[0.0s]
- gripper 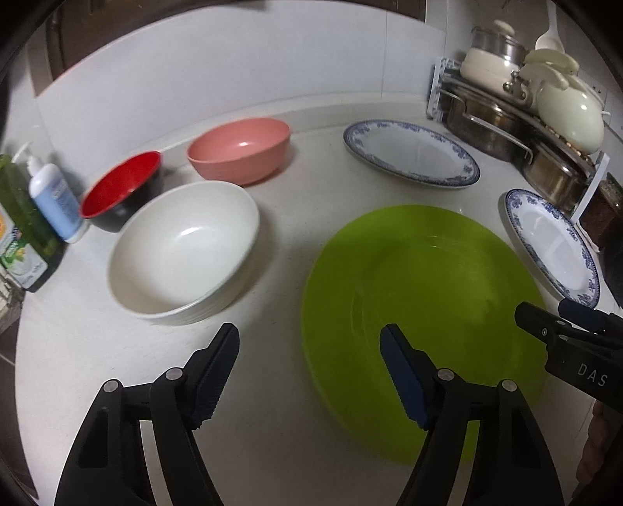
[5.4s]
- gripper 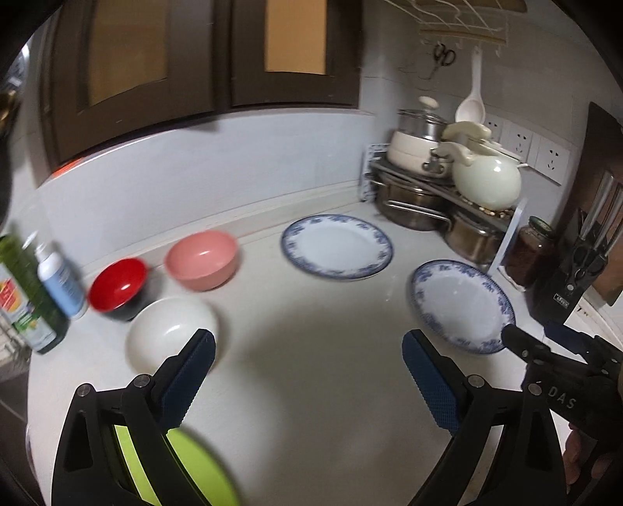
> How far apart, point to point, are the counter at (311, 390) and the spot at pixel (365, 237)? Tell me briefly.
Looks like 32.9 cm.
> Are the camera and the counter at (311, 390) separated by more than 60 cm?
No.
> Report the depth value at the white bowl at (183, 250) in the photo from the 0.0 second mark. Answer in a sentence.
I'd say 19.4 cm.
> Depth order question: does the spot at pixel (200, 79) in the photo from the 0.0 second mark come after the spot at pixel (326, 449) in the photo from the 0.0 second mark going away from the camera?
Yes.
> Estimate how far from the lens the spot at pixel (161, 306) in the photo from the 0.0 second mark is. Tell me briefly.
Maybe 15.8 cm.
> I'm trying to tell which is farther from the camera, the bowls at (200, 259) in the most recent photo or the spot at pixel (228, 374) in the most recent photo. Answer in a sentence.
The more distant is the bowls at (200, 259) in the most recent photo.
